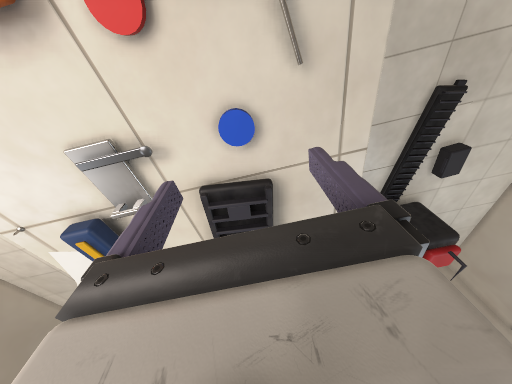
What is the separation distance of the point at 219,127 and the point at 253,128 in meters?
0.048

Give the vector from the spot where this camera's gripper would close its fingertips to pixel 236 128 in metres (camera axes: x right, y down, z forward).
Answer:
(-0.016, -0.076, 0.107)

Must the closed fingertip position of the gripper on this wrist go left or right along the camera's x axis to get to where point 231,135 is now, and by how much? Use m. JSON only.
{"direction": "left", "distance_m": 0.024}

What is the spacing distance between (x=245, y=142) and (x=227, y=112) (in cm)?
4.9

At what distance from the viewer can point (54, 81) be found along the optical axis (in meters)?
0.215

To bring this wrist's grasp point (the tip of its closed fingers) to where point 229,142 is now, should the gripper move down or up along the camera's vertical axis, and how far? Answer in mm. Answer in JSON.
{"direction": "up", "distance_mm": 59}

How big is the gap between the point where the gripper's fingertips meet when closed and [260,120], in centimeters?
14.6

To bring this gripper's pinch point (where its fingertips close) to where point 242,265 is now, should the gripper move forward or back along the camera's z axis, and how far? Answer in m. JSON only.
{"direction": "back", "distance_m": 0.095}

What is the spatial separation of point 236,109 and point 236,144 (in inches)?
1.92

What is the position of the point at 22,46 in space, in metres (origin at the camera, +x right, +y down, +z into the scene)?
(-0.249, -0.155, 0.194)

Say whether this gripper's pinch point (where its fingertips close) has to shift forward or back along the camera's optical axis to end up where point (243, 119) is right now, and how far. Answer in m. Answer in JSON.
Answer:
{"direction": "forward", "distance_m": 0.100}

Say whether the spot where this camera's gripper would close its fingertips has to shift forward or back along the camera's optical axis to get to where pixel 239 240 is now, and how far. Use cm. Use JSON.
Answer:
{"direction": "back", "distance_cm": 8.7}

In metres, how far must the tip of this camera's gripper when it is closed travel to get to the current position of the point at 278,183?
0.192

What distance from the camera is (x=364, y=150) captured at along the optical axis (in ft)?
1.023

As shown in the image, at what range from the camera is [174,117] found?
25.1cm

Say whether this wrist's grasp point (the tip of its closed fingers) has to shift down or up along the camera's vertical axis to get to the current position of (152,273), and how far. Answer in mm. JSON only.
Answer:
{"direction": "down", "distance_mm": 42}

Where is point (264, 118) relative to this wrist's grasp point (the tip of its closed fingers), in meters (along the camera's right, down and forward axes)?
(0.024, -0.092, 0.112)

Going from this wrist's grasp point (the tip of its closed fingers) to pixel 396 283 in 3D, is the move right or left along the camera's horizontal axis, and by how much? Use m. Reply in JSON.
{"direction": "right", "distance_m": 0.045}

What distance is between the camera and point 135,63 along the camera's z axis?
21.2 centimetres

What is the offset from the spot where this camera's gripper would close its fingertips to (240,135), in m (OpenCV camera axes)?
(-0.011, -0.068, 0.113)
